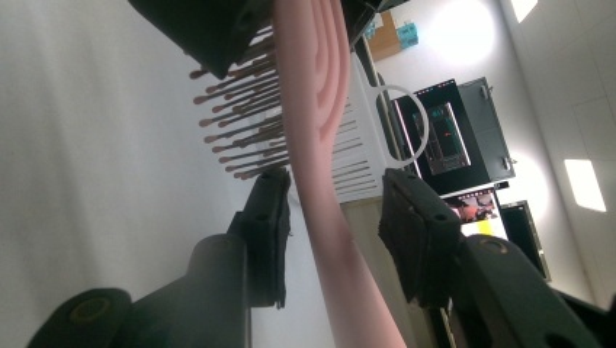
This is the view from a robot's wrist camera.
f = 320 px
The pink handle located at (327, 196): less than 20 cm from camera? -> Yep.
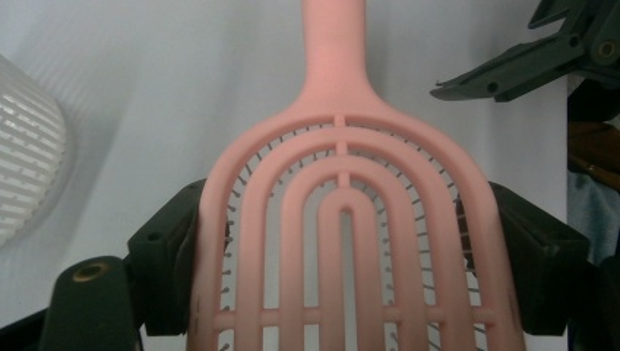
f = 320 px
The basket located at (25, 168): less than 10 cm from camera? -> Nope.
